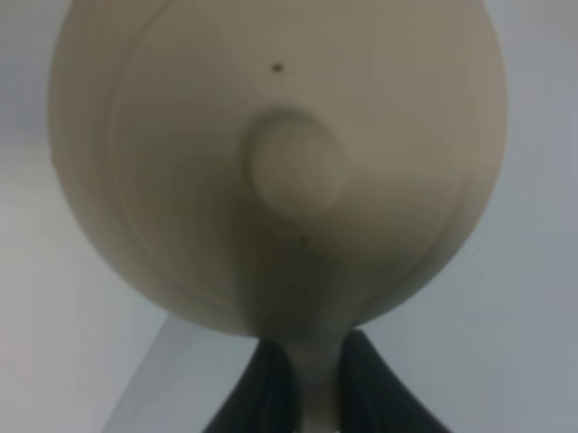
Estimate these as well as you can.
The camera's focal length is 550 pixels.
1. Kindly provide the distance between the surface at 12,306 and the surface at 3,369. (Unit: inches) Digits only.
1.9
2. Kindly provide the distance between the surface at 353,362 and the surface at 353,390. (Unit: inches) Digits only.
0.3
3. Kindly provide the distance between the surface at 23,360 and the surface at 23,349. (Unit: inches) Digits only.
0.3
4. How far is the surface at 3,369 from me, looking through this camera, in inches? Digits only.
10.6
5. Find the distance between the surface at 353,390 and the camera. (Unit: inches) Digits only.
3.7
